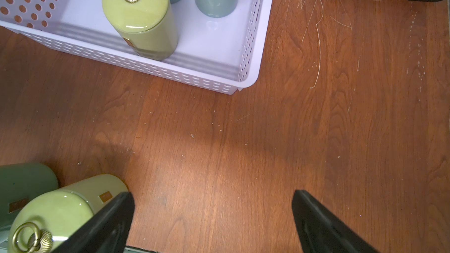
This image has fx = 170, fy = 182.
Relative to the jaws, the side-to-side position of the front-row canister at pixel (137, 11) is 0.09 metres to the left.
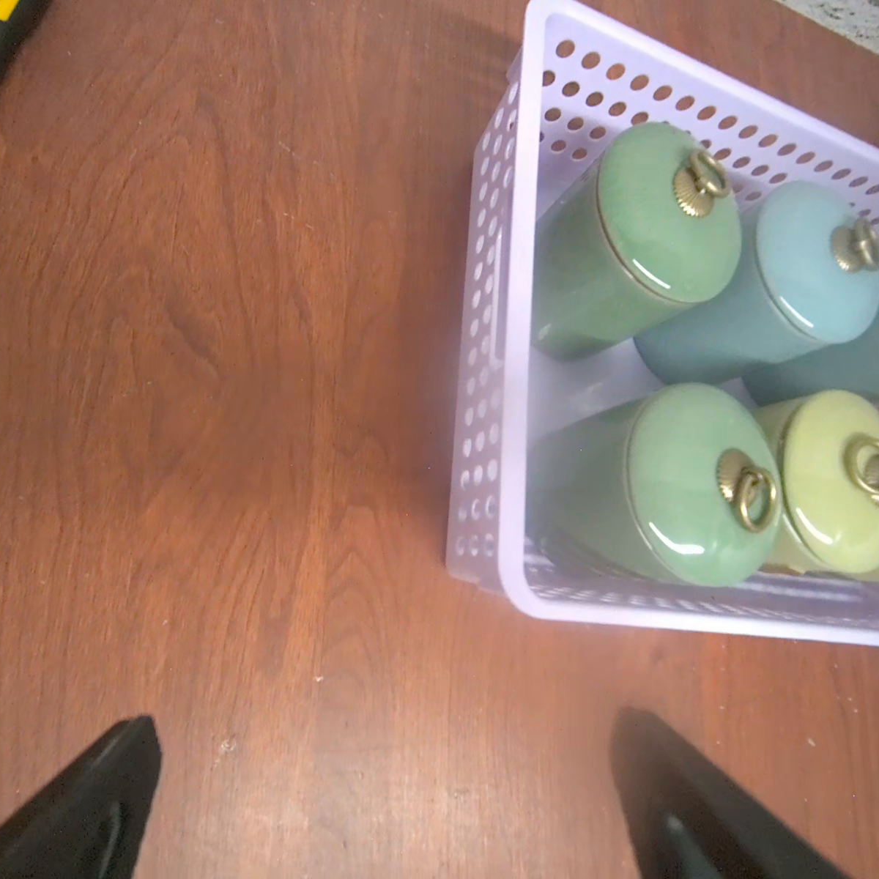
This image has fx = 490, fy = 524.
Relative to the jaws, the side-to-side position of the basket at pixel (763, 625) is 0.16 metres to the right.
